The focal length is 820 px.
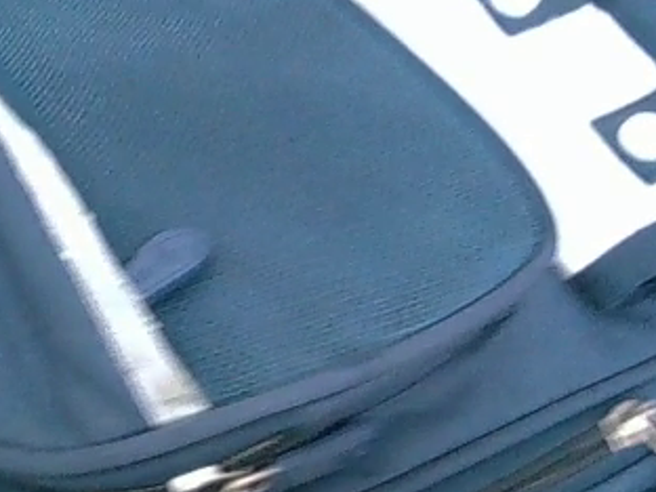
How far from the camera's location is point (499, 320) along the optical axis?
19.3cm

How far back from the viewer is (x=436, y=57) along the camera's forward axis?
0.233 m

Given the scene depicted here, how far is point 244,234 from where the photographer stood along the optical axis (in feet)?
0.610

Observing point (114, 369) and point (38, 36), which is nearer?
point (114, 369)

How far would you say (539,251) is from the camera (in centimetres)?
18.9

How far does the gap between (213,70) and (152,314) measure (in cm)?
8.0

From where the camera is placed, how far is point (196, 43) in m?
0.226

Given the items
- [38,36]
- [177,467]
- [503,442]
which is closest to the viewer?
[177,467]

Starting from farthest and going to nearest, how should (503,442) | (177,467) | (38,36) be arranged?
(38,36), (503,442), (177,467)

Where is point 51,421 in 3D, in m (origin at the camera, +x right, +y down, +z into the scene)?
(-0.054, 0.034, 0.155)

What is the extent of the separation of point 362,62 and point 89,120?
0.075m

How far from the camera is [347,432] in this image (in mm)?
170

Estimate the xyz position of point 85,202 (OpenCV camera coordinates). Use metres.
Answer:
(-0.056, -0.010, 0.186)

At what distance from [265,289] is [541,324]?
68mm

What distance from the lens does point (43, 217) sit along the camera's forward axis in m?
0.180

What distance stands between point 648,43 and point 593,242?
7.3 cm

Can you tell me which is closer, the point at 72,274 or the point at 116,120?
the point at 72,274

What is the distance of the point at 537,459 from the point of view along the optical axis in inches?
7.45

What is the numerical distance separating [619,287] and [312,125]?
3.37 inches

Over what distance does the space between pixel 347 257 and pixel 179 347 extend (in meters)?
0.043

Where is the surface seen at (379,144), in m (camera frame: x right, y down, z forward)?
(0.012, -0.025, 0.206)

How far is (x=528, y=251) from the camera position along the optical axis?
0.618 ft
